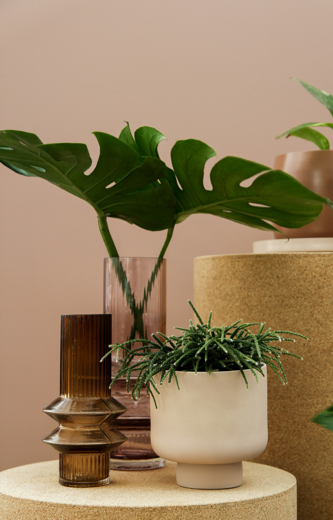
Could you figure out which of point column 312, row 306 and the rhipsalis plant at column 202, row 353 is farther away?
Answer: Probably point column 312, row 306.
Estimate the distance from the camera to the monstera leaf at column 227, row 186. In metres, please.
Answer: 1.26 m.
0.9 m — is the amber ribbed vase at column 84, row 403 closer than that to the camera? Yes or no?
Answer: No.
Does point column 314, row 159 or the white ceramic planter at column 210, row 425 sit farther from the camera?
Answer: It would be point column 314, row 159.
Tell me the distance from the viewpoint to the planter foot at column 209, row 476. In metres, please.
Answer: The planter foot at column 209, row 476 sits about 1.15 m away.
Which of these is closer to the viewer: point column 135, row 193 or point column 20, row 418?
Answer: Closer: point column 135, row 193
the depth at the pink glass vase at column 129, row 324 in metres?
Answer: It's about 1.29 m away.
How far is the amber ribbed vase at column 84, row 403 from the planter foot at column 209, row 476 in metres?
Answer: It comes to 0.22 m.
